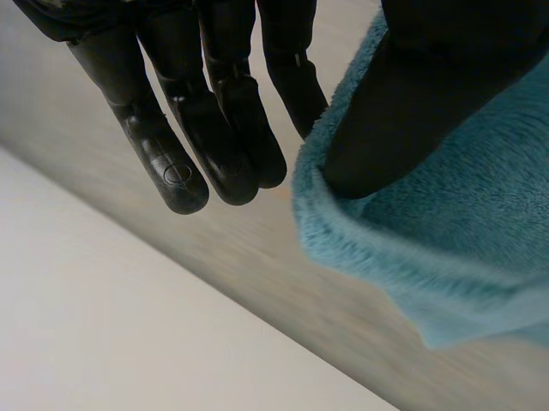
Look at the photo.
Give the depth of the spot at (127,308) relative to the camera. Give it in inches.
23.3 in.
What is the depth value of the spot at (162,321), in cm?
58.2 cm.
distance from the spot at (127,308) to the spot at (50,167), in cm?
42.9 cm.
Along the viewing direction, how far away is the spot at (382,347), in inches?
21.1 in.
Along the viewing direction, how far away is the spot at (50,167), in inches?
30.9 in.
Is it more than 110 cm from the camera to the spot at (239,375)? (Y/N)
N.
